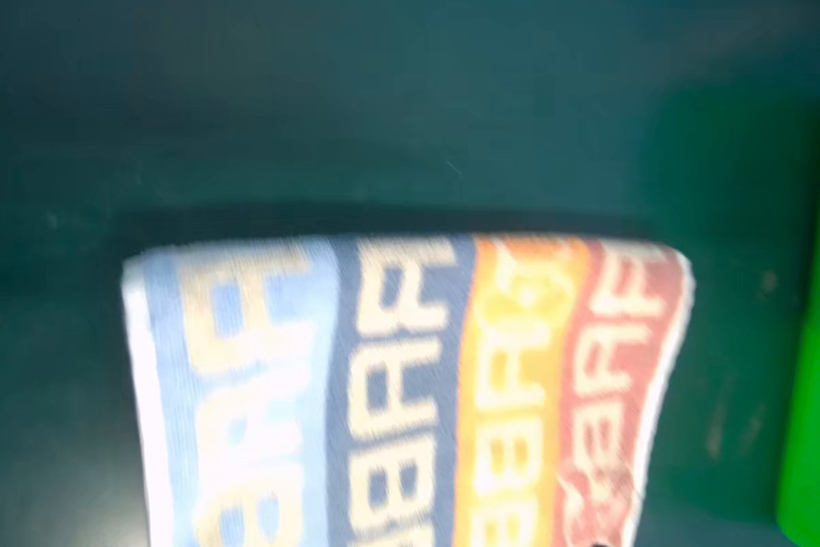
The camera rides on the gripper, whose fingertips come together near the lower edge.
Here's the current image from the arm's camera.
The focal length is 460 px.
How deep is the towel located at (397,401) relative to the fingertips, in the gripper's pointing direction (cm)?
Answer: 8.0 centimeters
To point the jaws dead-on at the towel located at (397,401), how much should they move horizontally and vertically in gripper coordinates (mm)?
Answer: Right 19 millimeters, down 35 millimeters
